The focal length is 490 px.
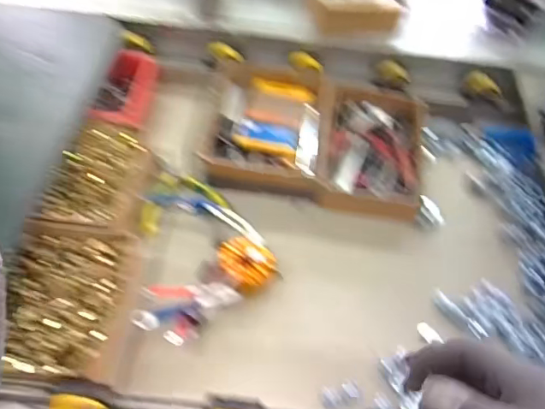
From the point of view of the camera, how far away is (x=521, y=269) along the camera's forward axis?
598 mm

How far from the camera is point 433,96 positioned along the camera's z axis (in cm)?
79.2

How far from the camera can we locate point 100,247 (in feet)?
1.836

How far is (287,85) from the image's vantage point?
0.762m

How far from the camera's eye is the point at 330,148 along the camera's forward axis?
0.680 meters

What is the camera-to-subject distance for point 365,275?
61.0cm

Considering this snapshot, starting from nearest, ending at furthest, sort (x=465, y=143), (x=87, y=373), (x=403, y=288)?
(x=87, y=373)
(x=403, y=288)
(x=465, y=143)

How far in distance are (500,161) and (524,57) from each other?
0.856ft

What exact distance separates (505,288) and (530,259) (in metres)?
0.060

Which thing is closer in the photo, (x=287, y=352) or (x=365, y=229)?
(x=287, y=352)

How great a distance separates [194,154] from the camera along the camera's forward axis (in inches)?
26.73

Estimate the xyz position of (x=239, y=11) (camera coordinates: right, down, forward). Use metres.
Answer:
(-0.059, -0.354, 0.897)

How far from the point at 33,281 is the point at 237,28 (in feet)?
1.600

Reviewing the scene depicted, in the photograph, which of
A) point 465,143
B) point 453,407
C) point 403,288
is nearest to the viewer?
point 453,407

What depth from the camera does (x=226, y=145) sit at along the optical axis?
0.699 meters

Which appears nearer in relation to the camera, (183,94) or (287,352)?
(287,352)

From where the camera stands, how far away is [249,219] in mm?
650

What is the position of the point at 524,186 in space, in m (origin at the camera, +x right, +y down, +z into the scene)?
(0.361, -0.026, 0.686)

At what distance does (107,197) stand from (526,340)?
515mm

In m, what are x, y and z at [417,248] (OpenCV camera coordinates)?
(0.189, 0.057, 0.630)

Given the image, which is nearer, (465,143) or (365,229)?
(365,229)

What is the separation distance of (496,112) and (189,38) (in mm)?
486

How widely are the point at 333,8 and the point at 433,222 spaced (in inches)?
14.34
